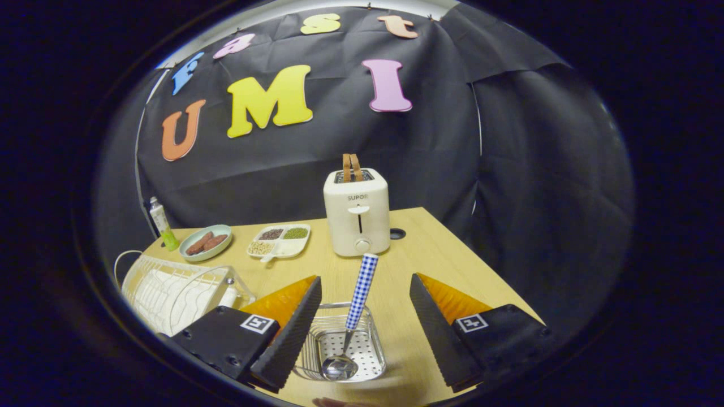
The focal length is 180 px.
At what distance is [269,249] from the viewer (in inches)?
14.75

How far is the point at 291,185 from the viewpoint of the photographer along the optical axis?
591 mm

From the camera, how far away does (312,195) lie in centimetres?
61.7

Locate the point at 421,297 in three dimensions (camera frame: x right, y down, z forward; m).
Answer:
(0.038, 0.072, 0.110)

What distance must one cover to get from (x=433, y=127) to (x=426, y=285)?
25.46 inches

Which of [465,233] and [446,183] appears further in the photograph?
[465,233]

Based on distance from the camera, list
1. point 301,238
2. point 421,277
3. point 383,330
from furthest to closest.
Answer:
1. point 301,238
2. point 383,330
3. point 421,277

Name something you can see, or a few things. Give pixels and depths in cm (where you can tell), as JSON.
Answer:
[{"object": "tube", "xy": [161, 223]}, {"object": "green bowl", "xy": [207, 243]}, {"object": "divided tray", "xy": [280, 240], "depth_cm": 41.3}, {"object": "metal basket", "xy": [373, 353]}, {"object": "toaster", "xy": [357, 212], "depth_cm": 29.3}, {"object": "table", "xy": [452, 271], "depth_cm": 29.6}]

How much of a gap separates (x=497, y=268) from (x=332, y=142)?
2.797 feet

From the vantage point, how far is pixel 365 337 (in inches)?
6.76

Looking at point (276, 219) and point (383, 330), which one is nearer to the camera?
point (383, 330)

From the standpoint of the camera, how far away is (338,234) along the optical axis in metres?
0.33

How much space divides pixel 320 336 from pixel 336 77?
77.7cm

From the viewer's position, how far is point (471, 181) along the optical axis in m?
0.67

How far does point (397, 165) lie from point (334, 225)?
400 mm

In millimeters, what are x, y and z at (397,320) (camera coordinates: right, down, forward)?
(42, 178, 202)

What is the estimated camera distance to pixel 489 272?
0.27 m

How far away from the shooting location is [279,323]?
70mm
